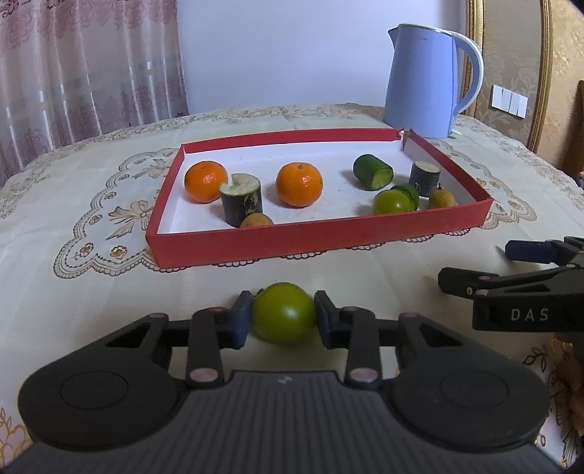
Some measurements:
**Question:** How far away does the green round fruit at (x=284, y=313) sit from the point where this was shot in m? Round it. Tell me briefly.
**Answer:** 0.13 m, roughly.

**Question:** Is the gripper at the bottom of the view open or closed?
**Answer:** It is closed around a round green object.

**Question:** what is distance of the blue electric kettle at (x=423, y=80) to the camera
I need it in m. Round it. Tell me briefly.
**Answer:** It's roughly 0.41 m from the lens.

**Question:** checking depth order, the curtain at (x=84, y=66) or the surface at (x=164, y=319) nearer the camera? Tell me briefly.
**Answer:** The surface at (x=164, y=319) is closer.

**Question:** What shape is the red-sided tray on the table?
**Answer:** The tray is rectangular with low sides.

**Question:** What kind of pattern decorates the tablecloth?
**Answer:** Lacy floral scrollwork

